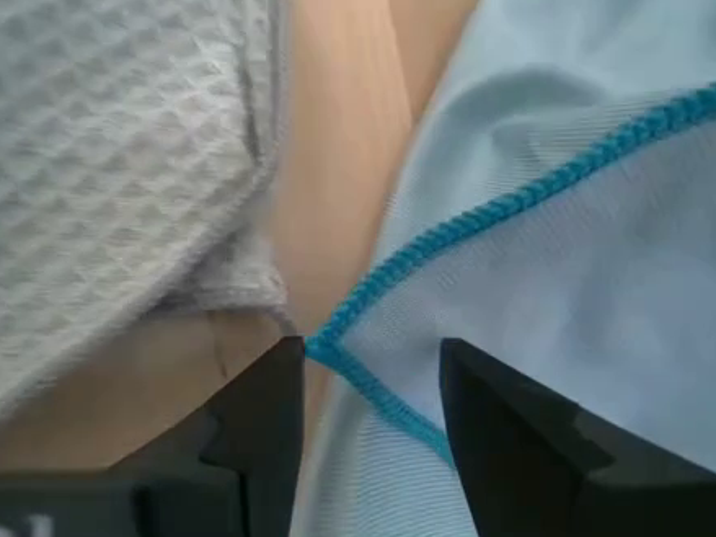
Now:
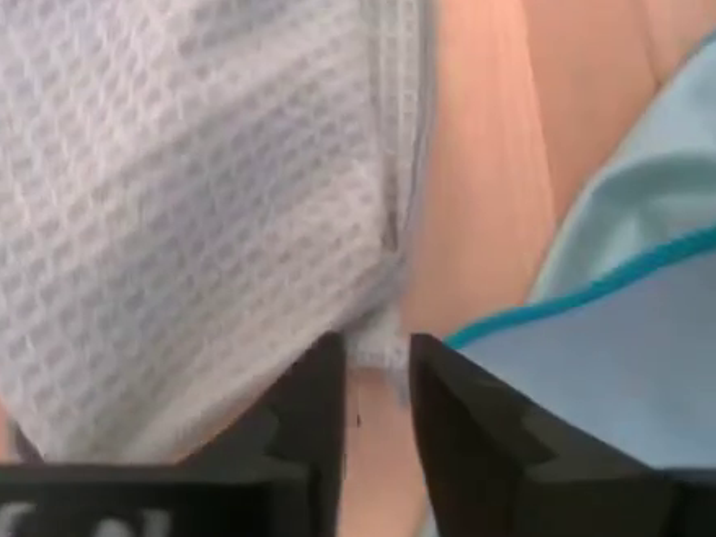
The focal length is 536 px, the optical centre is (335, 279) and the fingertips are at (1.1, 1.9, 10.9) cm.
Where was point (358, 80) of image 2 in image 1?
out of view
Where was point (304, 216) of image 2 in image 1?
[136, 109]
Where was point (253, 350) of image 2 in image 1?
[77, 296]
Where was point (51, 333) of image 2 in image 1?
out of view
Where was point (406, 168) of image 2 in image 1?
[263, 61]
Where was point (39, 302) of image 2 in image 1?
out of view
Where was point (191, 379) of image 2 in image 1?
out of view
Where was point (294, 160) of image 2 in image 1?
[117, 28]
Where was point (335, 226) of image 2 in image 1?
[180, 124]
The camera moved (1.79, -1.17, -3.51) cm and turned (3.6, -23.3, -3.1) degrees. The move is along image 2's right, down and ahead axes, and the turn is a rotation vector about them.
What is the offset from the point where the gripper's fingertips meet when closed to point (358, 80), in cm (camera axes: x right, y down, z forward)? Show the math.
In image 1: out of view, so can't triangulate
Depth by eye: about 17.0 cm
Right of the camera = (x - centre x) * depth / focal length = (358 - 335) * 17.0 / 536 = 0.7 cm
Down from the camera = (y - centre y) * depth / focal length = (80 - 279) * 17.0 / 536 = -6.3 cm
From the fingertips = (right, down, depth) - fingertips = (0.7, -6.3, 17.0) - (1.1, 1.9, 10.9) = (-0.4, -8.2, 6.1) cm
Between the fingers? no
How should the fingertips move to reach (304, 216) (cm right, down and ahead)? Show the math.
In image 1: (136, 109)
Lens distortion: small
With the camera's turn undone = (136, 109) rotated by (-3.6, 23.3, 3.1) degrees = (372, 150)
Parallax in x = 372 - 304 = 68 px
Pixels from centre = 372 - 335 = 37 px
Depth = (focal length * move right - pixels from centre * move ahead) / parallax = (536 * 1.79 - 37 * (-3.51)) / 68 = (959.44 - (-129.87)) / 68 = 1089.31 / 68 = 16.0 cm
Right of the camera = (x - centre x) * depth / focal length = (304 - 335) * 16.0 / 536 = -0.9 cm
Down from the camera = (y - centre y) * depth / focal length = (216 - 279) * 16.0 / 536 = -1.9 cm
From the fingertips = (right, down, depth) - fingertips = (-0.9, -1.9, 16.0) - (1.1, 1.9, 10.9) = (-2.0, -3.8, 5.1) cm
Between the fingers? no
